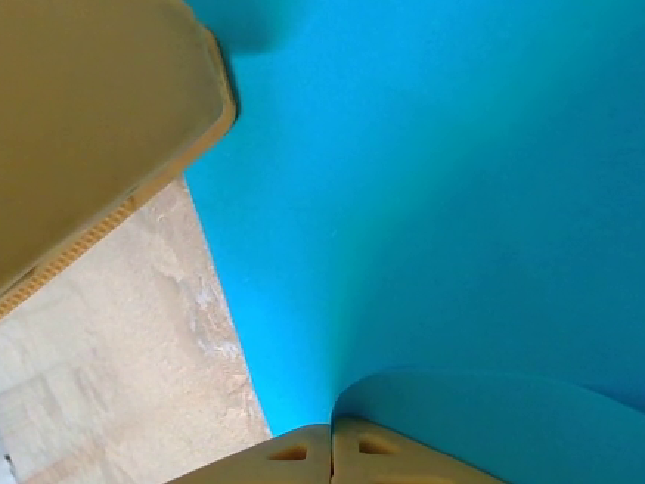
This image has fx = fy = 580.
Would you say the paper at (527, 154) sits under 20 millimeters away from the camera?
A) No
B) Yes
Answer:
A) No
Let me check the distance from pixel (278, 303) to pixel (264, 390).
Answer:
22 millimeters
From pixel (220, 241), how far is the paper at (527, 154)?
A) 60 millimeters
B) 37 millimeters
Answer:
A) 60 millimeters
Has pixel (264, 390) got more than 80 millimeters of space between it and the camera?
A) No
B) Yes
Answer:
B) Yes
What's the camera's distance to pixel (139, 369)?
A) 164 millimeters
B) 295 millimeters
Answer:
A) 164 millimeters
